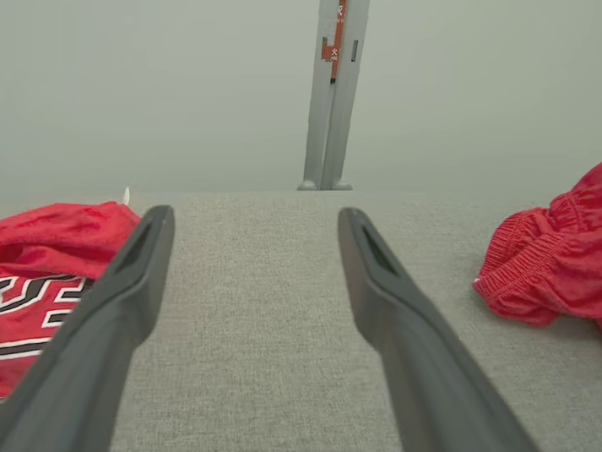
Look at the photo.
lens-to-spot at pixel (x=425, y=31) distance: 69.7 cm
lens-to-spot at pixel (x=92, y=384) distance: 6.2 cm
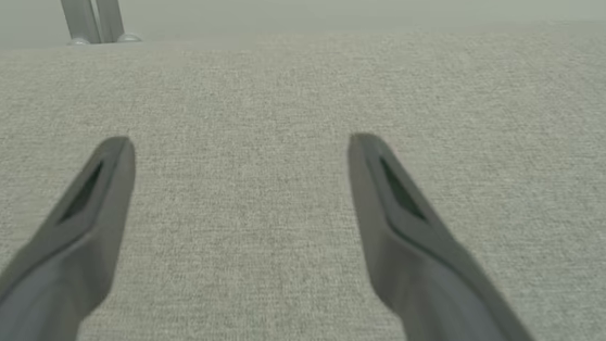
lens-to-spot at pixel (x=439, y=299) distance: 7.7 cm
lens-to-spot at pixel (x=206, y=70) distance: 35.7 cm
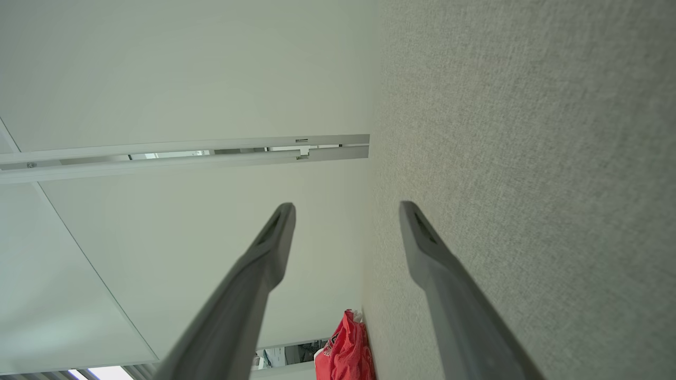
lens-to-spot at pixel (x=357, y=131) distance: 77.1 cm
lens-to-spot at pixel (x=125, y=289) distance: 95.7 cm
